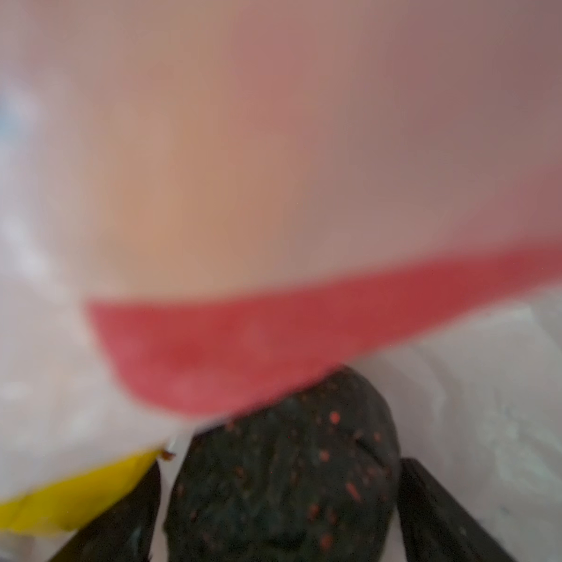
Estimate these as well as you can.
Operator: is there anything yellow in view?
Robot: yes, at the lower left
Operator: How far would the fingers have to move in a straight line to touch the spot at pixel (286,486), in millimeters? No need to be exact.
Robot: approx. 27 millimetres
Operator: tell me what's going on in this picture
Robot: a blurry, pale plastic-looking sheet or packet with a red band fills the top of the view, very close to the camera. below it is a dark lump with reddish specks, with dark gripper-like parts on both sides. there's a bit of yellow at the lower left and a whitish, crinkled surface behind.
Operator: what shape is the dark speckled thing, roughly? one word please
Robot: round
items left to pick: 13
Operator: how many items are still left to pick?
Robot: there are 13 items left to pick.
